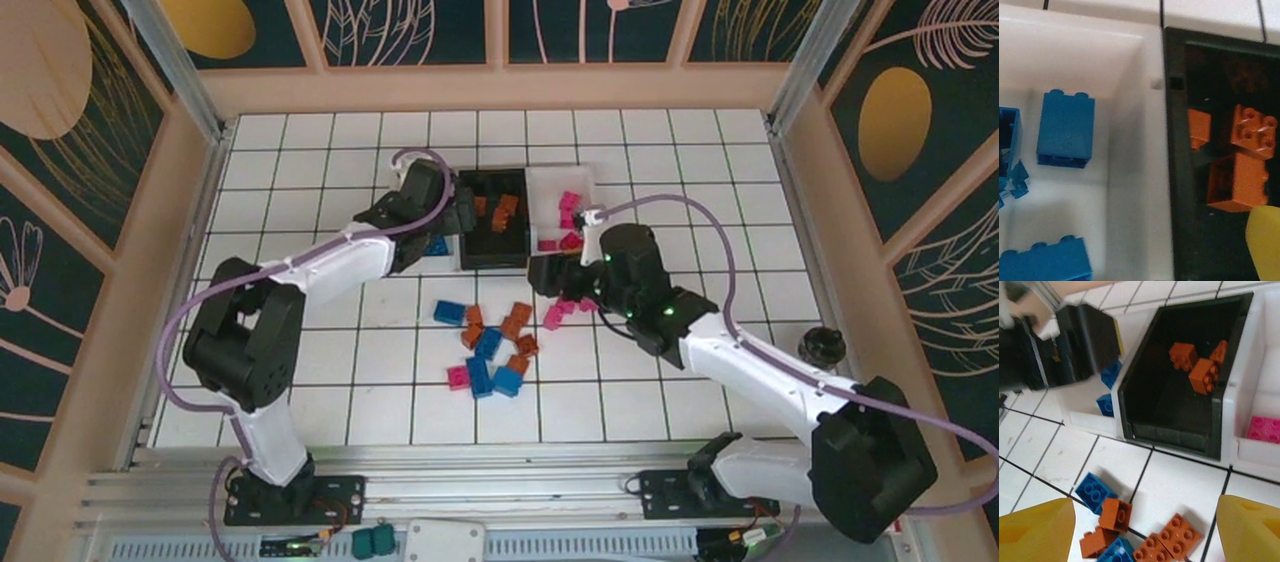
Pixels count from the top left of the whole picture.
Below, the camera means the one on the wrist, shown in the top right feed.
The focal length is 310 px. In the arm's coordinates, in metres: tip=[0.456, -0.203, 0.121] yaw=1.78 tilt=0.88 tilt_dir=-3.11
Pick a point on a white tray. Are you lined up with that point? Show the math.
White tray: at (1043, 23)
Spot straight below the gripper: (1062, 230)
Error right in the image: about -0.022 m
Error up in the image: about 0.094 m
Image right, in the arm's axes = (cos(yaw), sin(yaw)) = (cos(1.78), sin(1.78)) = (-0.208, 0.978)
Image up, in the arm's axes = (-sin(yaw), cos(yaw)) = (-0.978, -0.208)
Move = error right * image right + error up * image up = -0.022 * (-0.208, 0.978) + 0.094 * (-0.978, -0.208) = (-0.087, -0.041) m
Goal = tip + move = (0.456, -0.203) + (-0.087, -0.041) = (0.369, -0.244) m
Length of the move = sqrt((-0.087)^2 + (-0.041)^2) = 0.096 m
Lined up (within 0.02 m)? 0.096 >= 0.02, so no
